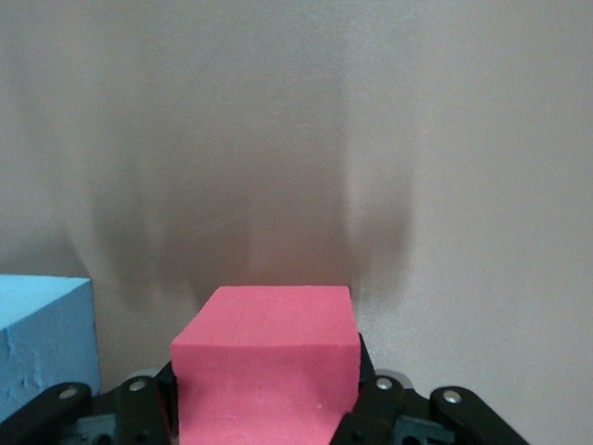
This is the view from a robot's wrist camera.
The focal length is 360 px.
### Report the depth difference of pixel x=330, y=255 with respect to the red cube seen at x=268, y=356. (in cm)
5.1

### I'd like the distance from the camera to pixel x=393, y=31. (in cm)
14.5

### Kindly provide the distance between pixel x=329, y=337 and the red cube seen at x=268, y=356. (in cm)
2.1

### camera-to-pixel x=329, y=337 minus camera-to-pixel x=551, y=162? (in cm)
-3.6

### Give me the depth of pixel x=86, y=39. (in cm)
15.0

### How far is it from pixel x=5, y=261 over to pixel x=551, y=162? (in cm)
25.4

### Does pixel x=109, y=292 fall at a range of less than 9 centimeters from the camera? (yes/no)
no

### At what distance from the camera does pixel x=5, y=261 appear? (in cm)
17.0

